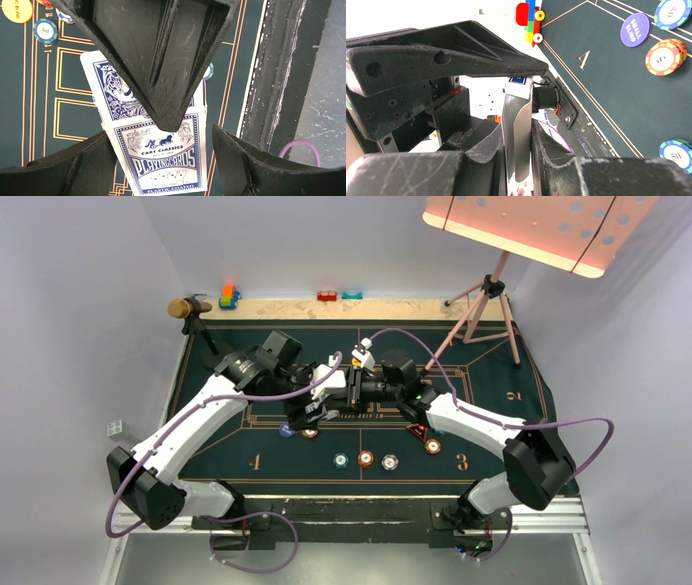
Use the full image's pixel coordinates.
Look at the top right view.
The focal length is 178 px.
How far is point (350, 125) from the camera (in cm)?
10.3
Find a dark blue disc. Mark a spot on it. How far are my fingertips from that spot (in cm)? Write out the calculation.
Where the fingertips would meet: at (519, 132), depth ≈ 14.8 cm
Dark blue disc: at (635, 30), depth ≈ 25.8 cm
Forward = object depth − fingertip depth = 25.8 − 14.8 = 11.0 cm
Right of the fingertips ≈ 16.9 cm
Down from the fingertips ≈ -13.0 cm
Distance = √(forward² + right² + down²) = √(11.0² + 16.9² + (-13.0)²) = 24.0 cm
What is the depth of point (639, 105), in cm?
27.0
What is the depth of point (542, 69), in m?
0.14
